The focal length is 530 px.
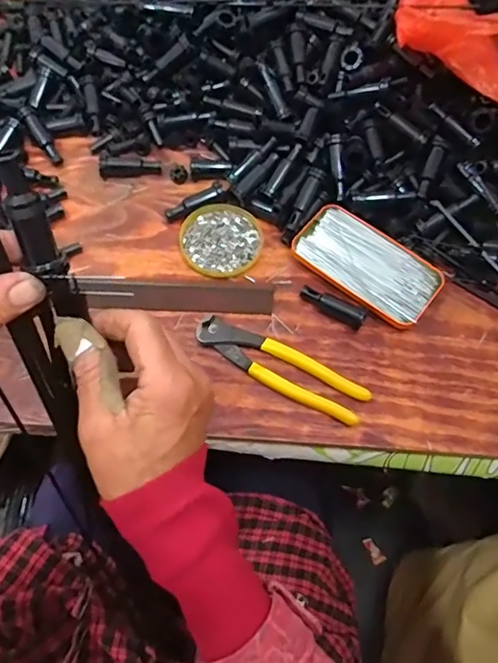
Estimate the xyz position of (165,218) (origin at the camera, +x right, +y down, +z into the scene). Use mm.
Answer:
(-89, -120, 562)

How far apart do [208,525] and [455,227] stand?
40.3 cm

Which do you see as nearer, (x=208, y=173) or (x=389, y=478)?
(x=208, y=173)

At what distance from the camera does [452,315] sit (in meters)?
0.522

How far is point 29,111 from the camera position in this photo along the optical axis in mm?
579

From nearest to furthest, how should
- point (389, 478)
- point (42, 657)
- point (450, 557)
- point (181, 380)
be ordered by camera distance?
point (181, 380) → point (42, 657) → point (450, 557) → point (389, 478)

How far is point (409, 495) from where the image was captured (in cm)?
113.9

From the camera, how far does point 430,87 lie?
0.580m

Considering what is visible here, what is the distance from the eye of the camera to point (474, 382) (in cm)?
49.7

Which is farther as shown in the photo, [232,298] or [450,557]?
[450,557]

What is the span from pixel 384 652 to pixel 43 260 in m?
1.048

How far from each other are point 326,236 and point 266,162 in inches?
4.02

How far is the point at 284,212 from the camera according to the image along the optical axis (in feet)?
1.761

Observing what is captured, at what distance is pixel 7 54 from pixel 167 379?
570 mm

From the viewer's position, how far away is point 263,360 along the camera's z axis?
496mm

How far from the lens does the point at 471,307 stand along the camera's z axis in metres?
0.531

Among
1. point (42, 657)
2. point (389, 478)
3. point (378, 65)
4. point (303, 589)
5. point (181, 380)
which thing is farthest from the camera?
point (389, 478)

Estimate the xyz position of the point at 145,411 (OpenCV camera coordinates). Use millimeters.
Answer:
(-55, 42, 281)

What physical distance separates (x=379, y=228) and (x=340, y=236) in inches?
1.61

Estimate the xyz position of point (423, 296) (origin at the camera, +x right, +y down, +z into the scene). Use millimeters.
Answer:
(171, -35, 516)

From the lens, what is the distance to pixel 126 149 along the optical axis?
59.5 centimetres

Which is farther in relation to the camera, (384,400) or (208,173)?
(208,173)

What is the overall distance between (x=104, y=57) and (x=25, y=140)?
13.6 centimetres
